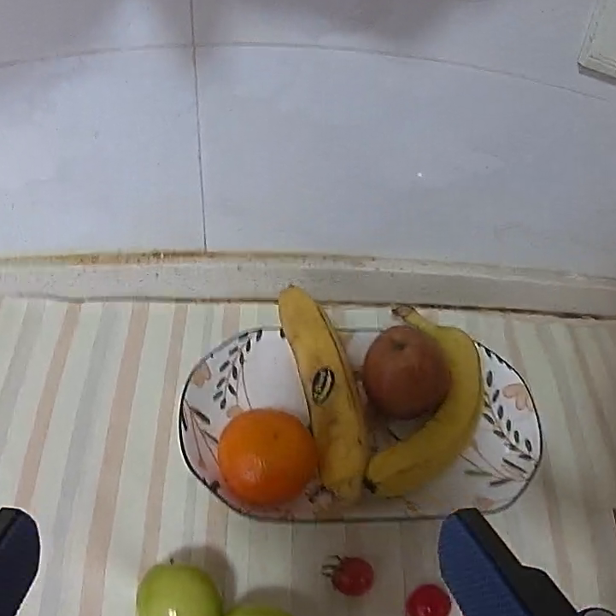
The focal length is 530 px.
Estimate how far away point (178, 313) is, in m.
0.461
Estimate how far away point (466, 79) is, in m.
0.294
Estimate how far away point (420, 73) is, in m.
0.294
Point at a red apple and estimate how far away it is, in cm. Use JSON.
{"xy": [406, 372], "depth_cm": 34.6}
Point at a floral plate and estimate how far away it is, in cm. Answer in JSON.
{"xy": [514, 457], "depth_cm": 35.9}
